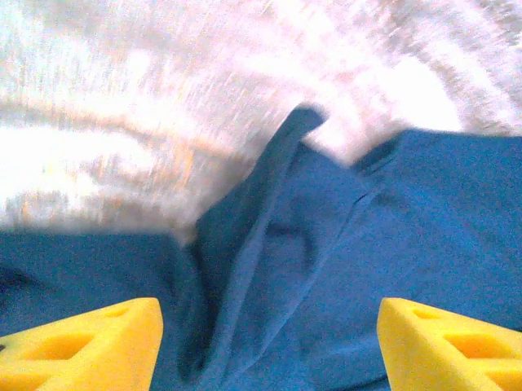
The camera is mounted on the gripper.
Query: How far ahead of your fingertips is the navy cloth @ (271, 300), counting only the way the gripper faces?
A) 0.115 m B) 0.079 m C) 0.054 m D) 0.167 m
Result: B
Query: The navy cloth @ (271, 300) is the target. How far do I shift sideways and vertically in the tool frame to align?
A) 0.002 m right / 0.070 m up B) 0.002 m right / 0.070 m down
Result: B
